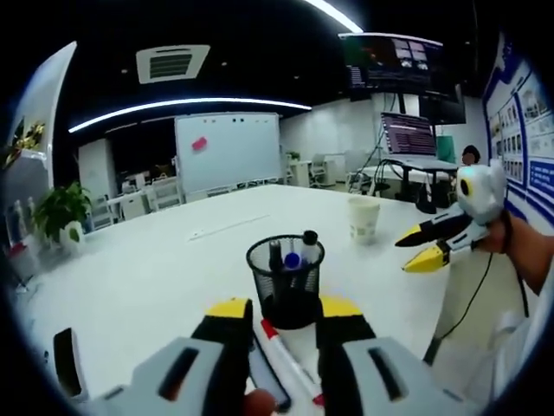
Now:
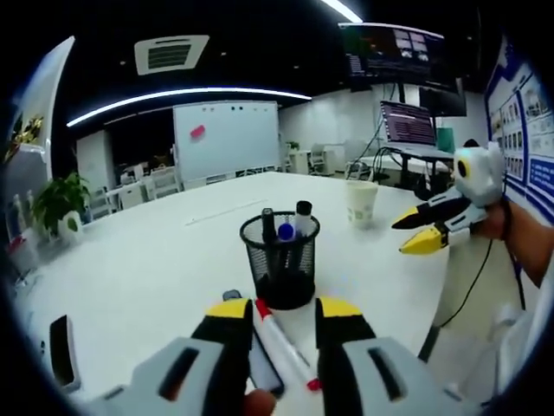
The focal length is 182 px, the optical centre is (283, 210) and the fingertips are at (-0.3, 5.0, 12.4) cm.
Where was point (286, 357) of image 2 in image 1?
[292, 375]
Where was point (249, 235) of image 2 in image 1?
[256, 261]
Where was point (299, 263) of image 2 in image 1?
[304, 286]
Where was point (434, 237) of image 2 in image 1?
[436, 256]
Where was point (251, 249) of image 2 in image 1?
[258, 275]
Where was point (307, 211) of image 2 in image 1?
[313, 241]
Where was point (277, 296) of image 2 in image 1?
[282, 316]
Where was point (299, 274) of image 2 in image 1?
[304, 294]
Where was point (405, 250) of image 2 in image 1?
[408, 268]
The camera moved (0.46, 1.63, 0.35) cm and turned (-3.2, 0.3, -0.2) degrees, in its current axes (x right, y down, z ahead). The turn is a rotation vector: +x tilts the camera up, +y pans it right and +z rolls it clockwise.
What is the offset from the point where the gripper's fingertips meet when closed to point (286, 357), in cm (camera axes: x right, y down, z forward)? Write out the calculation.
In image 1: (292, 375)
Lens distortion: too large to triangulate
Depth ≈ 13.6 cm
Right of the camera ≈ 0.2 cm
Down from the camera ≈ 14.4 cm
From the fingertips = (right, down, depth) − fingertips = (0.2, 14.4, 13.6) − (-0.3, 5.0, 12.4) = (0.5, 9.4, 1.2) cm
Would closing now pinch that exact spot? no
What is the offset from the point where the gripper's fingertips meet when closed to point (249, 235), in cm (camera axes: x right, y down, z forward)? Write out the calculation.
In image 1: (256, 261)
Lens distortion: too large to triangulate
Depth ≈ 20.7 cm
Right of the camera = (x − centre x) × depth / focal length = (249 − 283) × 20.7 / 182 = -3.9 cm
Down from the camera = (y − centre y) × depth / focal length = (235 − 210) × 20.7 / 182 = 2.8 cm
From the fingertips = (right, down, depth) − fingertips = (-3.9, 2.8, 20.7) − (-0.3, 5.0, 12.4) = (-3.6, -2.2, 8.3) cm
Would closing now pinch that exact spot? no
